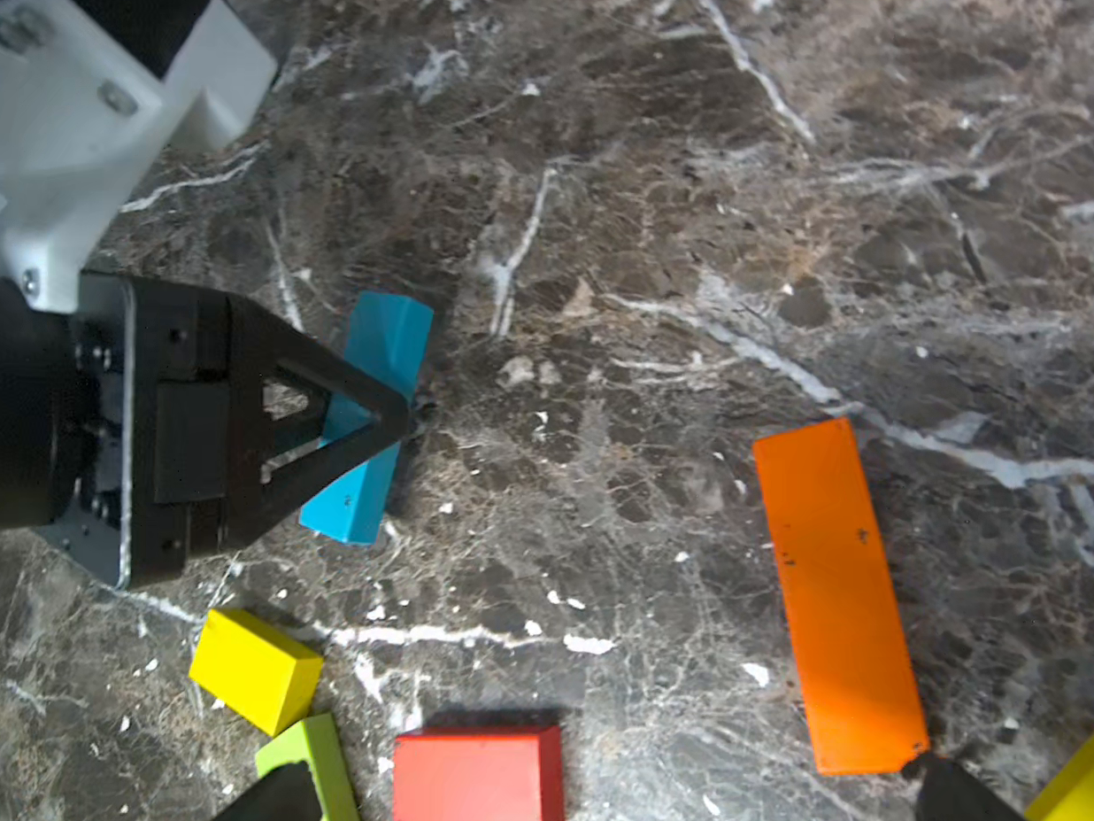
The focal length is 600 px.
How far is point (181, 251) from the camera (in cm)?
35.3
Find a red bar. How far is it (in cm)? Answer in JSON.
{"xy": [474, 779], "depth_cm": 19.9}
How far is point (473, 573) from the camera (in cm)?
23.2
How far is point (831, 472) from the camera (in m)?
0.173
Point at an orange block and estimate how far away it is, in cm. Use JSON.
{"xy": [828, 551], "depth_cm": 16.9}
